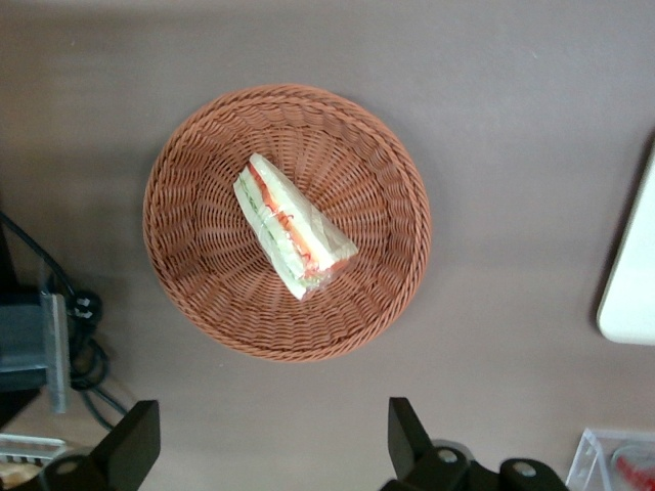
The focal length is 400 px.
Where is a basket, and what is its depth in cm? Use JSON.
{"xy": [338, 152], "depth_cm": 41.1}
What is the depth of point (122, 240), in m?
0.461
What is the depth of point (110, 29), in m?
0.391
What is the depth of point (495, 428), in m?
0.538
